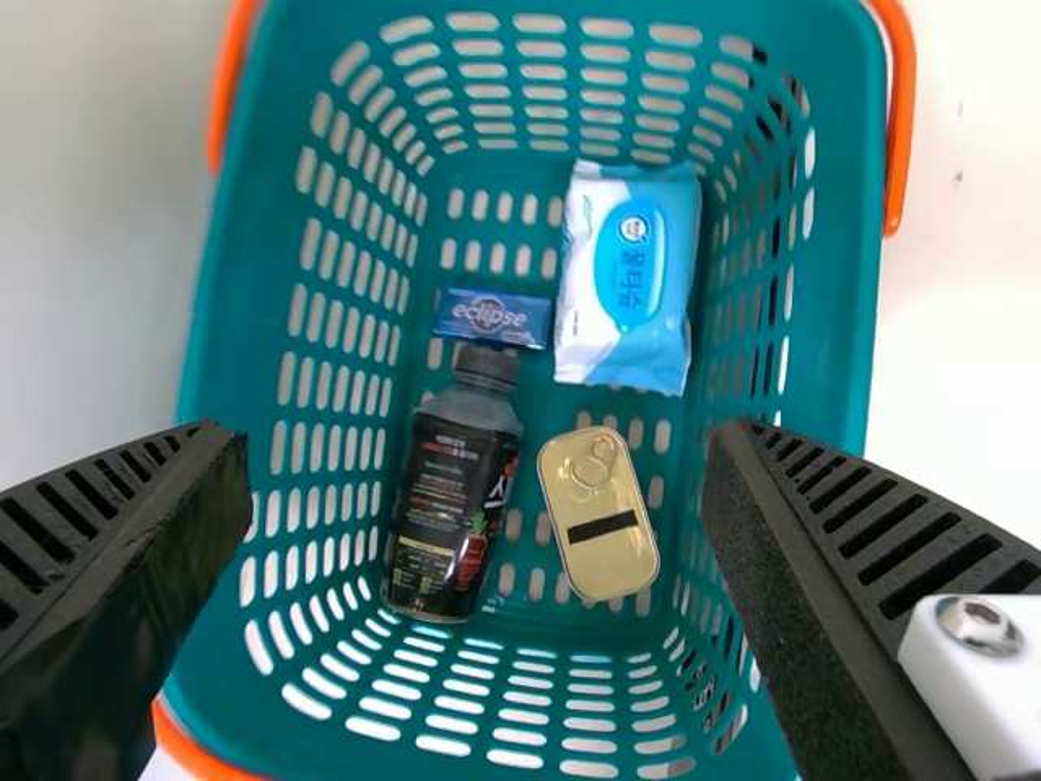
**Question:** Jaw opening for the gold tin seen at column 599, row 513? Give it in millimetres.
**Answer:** 55 millimetres

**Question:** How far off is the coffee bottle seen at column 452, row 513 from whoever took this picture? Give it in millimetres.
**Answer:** 368 millimetres

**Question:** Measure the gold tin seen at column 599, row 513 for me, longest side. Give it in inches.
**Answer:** 4.0 inches

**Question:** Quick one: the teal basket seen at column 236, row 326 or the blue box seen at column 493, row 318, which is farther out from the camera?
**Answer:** The blue box

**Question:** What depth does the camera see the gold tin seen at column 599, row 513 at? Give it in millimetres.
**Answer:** 380 millimetres

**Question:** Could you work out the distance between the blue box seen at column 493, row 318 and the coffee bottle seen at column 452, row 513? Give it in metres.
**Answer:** 0.131 metres

